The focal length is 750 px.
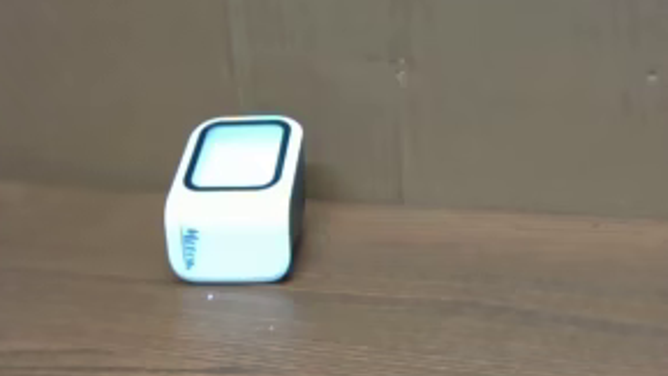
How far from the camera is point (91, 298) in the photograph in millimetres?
528

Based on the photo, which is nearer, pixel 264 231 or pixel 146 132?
pixel 264 231

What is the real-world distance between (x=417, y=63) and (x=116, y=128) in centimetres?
29.8

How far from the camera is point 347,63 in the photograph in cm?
61.9

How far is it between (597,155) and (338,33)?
0.226 m

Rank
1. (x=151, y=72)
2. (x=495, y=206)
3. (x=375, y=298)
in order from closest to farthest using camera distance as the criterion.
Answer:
(x=375, y=298) → (x=495, y=206) → (x=151, y=72)

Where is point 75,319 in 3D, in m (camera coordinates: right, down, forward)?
(-0.172, 0.089, 0.502)

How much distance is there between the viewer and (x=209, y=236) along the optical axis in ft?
1.709

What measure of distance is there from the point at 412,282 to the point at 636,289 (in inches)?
5.85

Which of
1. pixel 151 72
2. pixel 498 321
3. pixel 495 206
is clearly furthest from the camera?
pixel 151 72

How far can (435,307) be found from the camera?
1.586ft

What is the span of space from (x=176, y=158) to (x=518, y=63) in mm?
322

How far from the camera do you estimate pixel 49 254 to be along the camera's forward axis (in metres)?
0.599

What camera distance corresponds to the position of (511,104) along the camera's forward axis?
587 mm

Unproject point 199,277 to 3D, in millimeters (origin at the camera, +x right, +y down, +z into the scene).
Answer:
(-95, 65, 534)

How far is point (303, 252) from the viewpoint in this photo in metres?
0.571

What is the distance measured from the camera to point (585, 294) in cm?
48.5

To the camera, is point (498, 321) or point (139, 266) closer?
point (498, 321)

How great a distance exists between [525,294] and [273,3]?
1.020 ft

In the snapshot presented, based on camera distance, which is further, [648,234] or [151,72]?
[151,72]

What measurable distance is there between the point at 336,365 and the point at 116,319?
16.1cm

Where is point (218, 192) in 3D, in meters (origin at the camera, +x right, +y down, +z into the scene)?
(-0.080, 0.004, 0.528)

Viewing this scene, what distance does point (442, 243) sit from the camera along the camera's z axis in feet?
1.871
